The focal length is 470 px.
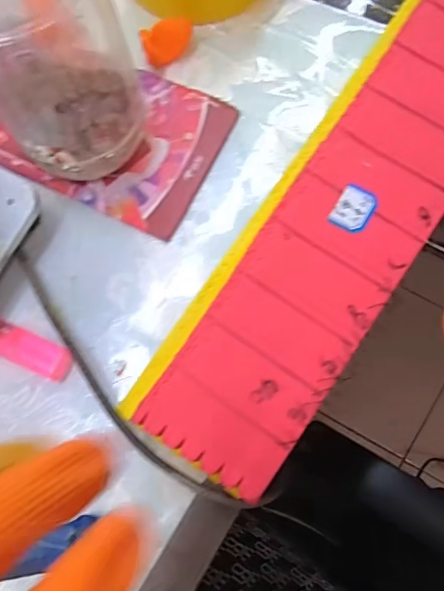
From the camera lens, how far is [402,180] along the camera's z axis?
0.256 metres

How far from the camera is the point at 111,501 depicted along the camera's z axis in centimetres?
23.5

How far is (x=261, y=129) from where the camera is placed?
0.302 metres

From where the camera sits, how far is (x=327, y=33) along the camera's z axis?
0.317 metres

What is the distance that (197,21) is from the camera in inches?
13.01

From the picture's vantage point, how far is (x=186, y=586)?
0.721ft

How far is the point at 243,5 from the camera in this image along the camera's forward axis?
33.1cm

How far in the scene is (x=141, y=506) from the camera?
0.782 ft

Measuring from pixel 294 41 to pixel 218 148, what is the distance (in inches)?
3.29

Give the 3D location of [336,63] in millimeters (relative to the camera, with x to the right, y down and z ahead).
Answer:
(68, -134, 309)

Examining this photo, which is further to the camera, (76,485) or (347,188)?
(347,188)

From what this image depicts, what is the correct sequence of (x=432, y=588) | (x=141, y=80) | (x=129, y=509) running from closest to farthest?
1. (x=129, y=509)
2. (x=141, y=80)
3. (x=432, y=588)

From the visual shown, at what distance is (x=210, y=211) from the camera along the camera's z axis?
28.9 centimetres

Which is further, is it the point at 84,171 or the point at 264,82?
the point at 264,82

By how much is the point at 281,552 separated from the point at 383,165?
11.94 inches

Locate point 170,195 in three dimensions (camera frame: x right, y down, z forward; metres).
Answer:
(-0.030, -0.056, 0.292)

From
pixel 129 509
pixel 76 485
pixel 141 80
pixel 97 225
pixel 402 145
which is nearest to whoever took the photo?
pixel 76 485

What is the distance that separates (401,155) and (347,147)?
0.028 m

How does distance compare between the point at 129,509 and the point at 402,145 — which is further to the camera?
the point at 402,145

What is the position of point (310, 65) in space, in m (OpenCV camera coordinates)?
(0.054, -0.134, 0.312)

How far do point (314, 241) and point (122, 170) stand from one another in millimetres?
127

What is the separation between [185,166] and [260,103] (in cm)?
6.0

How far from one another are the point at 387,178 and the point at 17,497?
232mm
